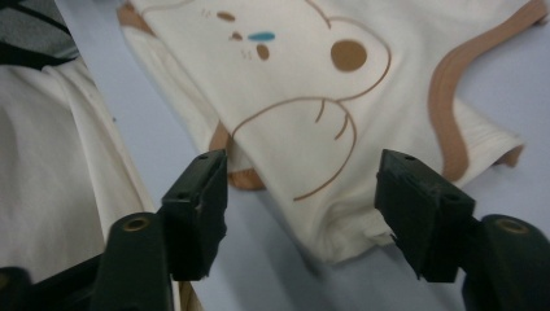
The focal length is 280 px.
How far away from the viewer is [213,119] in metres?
0.158

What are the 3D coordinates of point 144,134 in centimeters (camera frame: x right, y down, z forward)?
(-7.4, -1.2, 16.0)

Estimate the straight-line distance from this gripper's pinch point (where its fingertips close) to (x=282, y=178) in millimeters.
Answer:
28

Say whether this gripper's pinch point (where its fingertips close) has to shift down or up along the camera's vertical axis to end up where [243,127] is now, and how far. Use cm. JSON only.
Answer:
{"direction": "up", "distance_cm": 2.1}

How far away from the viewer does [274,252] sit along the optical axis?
12.6 centimetres

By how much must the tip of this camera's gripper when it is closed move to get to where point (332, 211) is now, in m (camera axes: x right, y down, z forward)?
(0.018, 0.020, 0.018)

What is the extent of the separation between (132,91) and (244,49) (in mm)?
74

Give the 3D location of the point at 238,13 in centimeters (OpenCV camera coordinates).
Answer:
(-2.5, -9.7, 19.2)

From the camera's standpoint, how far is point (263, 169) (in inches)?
5.57

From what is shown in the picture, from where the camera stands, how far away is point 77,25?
208mm

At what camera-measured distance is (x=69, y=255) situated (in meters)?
0.143

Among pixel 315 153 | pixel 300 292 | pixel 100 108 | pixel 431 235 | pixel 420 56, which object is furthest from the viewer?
pixel 100 108

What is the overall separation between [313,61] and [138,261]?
147 millimetres

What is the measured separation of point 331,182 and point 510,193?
3.17 inches

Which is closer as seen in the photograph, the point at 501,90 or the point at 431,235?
the point at 431,235

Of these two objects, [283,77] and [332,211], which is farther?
[283,77]

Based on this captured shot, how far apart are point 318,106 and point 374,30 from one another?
0.068 m

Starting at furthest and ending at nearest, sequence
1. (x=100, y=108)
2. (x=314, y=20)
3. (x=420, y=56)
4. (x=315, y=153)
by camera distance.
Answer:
(x=100, y=108)
(x=314, y=20)
(x=420, y=56)
(x=315, y=153)

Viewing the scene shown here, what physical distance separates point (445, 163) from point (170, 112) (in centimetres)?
14.6

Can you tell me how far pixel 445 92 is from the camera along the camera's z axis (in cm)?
13.9

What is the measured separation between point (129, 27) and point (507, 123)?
23.7 cm

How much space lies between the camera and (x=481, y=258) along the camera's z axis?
61 mm

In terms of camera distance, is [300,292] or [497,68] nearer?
[300,292]

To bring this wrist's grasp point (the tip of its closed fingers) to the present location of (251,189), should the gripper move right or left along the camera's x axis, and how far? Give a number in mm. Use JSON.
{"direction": "left", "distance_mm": 20}

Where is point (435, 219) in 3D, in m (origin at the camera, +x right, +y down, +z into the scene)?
(0.039, 0.016, 0.068)

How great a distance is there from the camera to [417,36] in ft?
0.563

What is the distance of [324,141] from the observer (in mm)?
146
